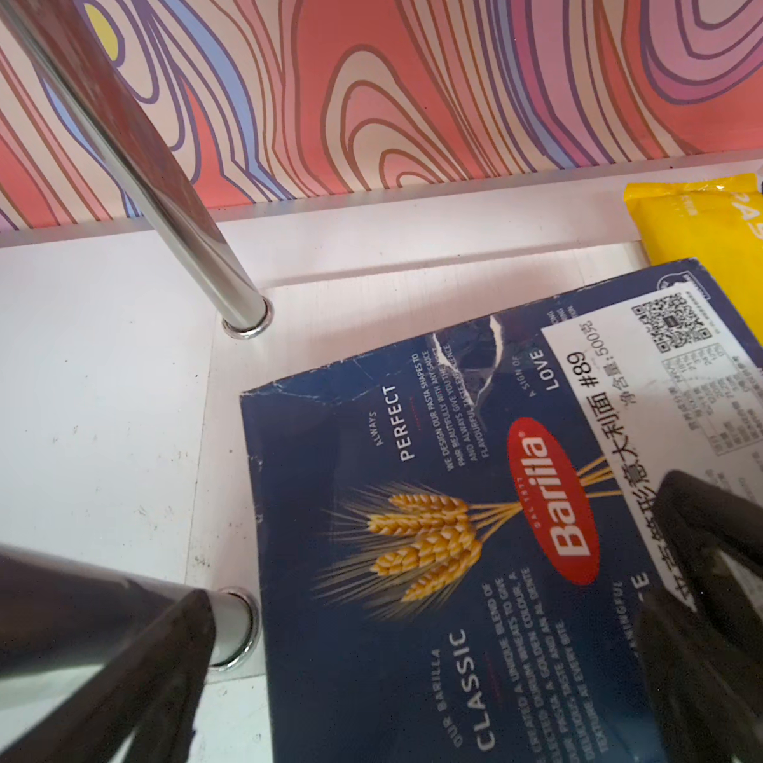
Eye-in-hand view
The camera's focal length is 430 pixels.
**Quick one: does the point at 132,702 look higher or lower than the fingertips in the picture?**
In the picture, the point at 132,702 appears lower than the fingertips.

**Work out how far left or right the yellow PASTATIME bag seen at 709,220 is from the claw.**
It's 17.2 centimeters to the right.

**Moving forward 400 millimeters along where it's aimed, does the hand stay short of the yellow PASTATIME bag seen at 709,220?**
No

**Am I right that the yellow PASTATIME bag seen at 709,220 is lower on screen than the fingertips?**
No.

